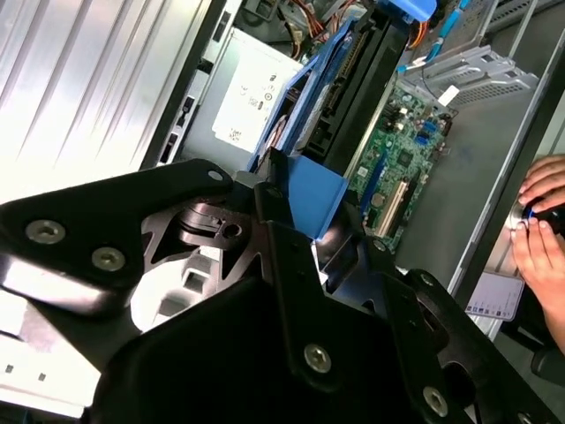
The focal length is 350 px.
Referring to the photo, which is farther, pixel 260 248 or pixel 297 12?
pixel 297 12

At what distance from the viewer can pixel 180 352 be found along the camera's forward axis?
6.1 cm

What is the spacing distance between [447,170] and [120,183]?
490mm

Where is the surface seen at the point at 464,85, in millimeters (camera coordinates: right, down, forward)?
(239, -162, 450)

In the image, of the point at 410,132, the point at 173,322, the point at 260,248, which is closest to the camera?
the point at 173,322

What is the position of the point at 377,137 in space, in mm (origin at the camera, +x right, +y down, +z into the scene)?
(137, -103, 496)

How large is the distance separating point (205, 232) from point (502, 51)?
54.5 centimetres

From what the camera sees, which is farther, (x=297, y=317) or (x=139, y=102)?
(x=139, y=102)

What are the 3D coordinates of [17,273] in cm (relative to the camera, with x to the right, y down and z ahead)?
(-4.6, 1.1, 6.0)

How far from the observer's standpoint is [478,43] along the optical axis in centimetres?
37.2

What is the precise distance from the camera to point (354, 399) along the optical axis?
6.5cm

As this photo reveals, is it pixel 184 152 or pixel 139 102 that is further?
pixel 139 102

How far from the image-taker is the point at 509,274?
59.9 cm

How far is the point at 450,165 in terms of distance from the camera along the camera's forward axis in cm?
48.7

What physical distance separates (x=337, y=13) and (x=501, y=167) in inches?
10.59

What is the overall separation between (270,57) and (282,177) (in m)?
0.220

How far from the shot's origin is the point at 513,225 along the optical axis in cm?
59.0

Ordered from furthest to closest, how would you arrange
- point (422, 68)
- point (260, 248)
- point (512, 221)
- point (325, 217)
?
1. point (512, 221)
2. point (422, 68)
3. point (325, 217)
4. point (260, 248)

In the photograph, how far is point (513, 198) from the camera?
372 millimetres

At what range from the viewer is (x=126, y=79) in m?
0.433

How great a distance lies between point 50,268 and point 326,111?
11.0cm

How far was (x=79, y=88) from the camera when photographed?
16.62 inches
